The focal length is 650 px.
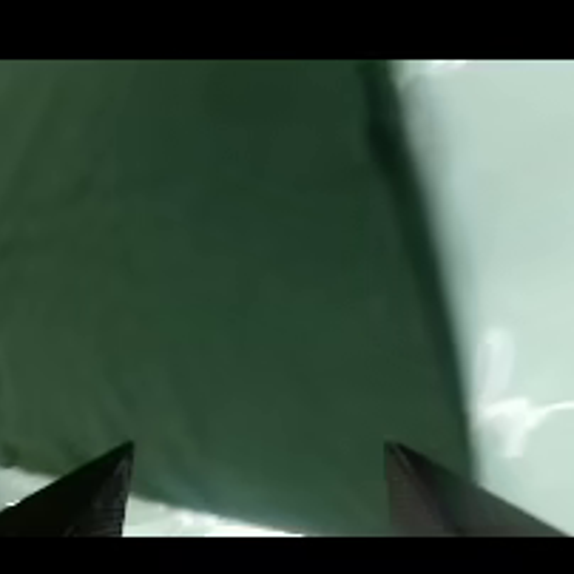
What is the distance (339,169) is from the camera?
25.0cm

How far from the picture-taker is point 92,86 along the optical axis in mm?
327

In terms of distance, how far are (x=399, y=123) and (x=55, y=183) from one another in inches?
8.43

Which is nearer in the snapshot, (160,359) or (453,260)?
(453,260)

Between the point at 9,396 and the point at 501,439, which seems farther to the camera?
the point at 9,396

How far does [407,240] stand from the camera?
0.239 m

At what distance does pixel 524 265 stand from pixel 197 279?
0.152 meters

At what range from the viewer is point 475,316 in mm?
227

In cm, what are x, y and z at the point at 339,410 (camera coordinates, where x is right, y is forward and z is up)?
(2.2, 27.3, -5.2)

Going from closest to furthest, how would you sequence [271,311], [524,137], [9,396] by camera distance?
1. [524,137]
2. [271,311]
3. [9,396]

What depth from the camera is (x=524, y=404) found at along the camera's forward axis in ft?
0.733

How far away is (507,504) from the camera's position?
5.85 inches

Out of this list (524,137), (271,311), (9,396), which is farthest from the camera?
(9,396)

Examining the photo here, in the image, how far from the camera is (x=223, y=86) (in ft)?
0.906

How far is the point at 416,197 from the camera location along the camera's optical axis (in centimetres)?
23.3

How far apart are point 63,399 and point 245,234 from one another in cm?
20.1

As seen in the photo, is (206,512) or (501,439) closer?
(501,439)

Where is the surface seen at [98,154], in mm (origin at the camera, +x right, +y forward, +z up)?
(-97, 335, 68)

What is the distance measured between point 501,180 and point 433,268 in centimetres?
3.8

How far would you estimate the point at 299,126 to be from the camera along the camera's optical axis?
0.257 meters

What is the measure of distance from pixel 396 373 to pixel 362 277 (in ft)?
0.130

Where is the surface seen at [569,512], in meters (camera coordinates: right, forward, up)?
(0.095, 0.221, -0.076)

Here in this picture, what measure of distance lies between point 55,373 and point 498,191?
0.997ft
